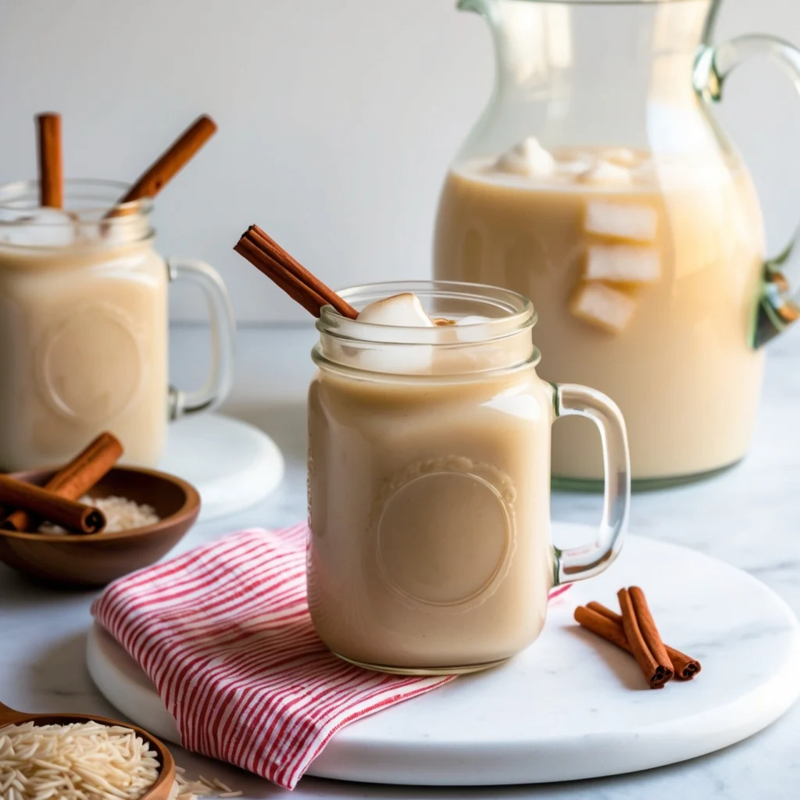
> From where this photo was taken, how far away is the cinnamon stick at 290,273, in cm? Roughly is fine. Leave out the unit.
69
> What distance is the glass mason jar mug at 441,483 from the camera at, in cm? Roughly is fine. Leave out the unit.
68
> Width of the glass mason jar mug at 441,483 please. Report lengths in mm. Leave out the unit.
108
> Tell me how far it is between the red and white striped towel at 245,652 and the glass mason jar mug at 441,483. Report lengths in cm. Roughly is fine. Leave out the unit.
10
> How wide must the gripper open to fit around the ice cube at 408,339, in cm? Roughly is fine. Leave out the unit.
3
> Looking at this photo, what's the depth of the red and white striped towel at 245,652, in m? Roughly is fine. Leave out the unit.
0.72
